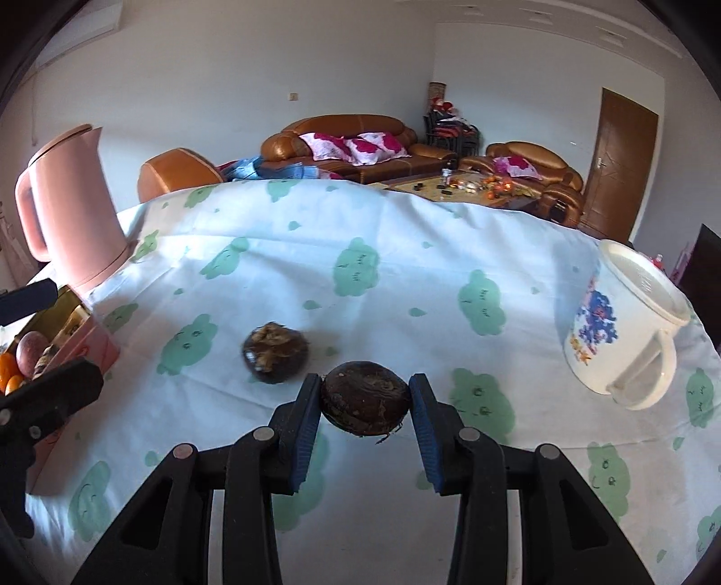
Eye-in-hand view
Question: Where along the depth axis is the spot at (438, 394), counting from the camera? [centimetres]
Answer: It's 16.4 centimetres away.

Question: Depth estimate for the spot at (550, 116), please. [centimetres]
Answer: Roughly 234.6 centimetres.

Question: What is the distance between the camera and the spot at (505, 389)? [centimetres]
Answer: Looks like 16.7 centimetres.

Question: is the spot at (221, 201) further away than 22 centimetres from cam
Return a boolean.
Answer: true

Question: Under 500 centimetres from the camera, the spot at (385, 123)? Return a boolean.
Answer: true

